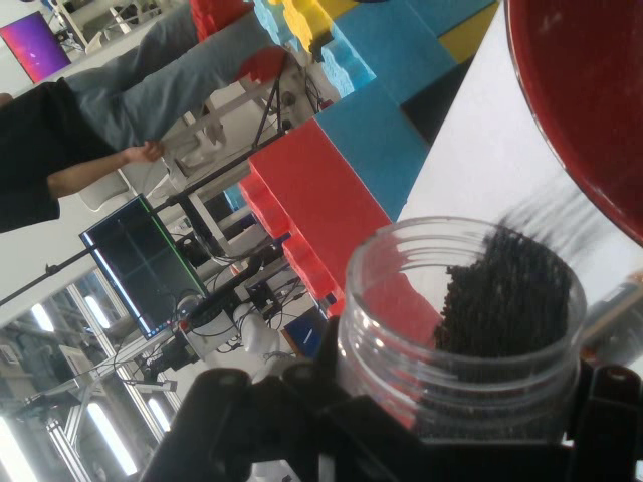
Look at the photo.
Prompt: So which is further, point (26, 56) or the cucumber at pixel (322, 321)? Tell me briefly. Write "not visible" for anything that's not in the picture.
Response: not visible

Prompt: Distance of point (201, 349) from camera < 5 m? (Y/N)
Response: Y

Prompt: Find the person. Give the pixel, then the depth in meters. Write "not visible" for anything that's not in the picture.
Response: (89, 110), 1.95 m

